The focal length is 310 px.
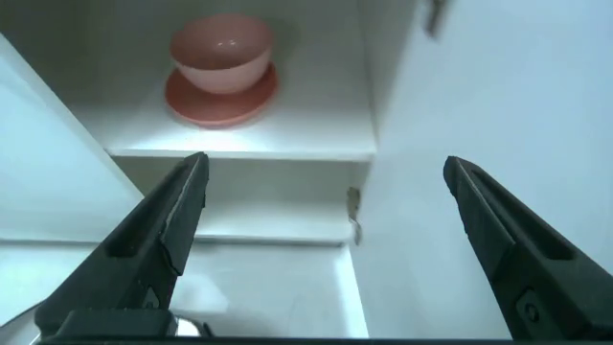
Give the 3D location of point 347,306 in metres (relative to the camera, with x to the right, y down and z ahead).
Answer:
(0.089, 0.299, 0.704)

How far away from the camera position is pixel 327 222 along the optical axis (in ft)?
2.177

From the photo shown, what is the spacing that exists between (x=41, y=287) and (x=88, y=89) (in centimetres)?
53.9

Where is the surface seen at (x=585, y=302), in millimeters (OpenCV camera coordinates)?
(56, 26, 64)

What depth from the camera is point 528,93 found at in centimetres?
16.2

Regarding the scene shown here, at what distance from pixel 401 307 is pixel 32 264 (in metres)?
0.863

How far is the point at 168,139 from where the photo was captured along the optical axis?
0.432 metres

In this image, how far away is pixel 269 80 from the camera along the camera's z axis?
18.81 inches

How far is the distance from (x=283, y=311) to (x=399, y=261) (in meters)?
0.396

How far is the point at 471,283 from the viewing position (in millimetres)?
242

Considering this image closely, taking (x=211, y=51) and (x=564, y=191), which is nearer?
(x=564, y=191)

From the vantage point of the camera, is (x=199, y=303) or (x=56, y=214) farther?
(x=199, y=303)

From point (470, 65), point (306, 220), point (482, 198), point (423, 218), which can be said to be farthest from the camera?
point (306, 220)

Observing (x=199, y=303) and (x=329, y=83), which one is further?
(x=199, y=303)

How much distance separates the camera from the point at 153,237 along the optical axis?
8.1 centimetres

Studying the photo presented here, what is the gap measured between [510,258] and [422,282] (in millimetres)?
277

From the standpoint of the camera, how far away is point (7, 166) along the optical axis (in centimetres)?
41.7

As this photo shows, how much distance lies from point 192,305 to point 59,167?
421 mm

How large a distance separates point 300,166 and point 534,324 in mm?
667

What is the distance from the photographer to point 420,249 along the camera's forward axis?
326 mm

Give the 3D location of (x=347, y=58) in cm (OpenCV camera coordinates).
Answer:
(6.7, -19.5, 53.5)

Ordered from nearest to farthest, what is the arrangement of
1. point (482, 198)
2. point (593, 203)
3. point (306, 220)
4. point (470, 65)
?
1. point (482, 198)
2. point (593, 203)
3. point (470, 65)
4. point (306, 220)

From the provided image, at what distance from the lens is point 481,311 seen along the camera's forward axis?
235 millimetres
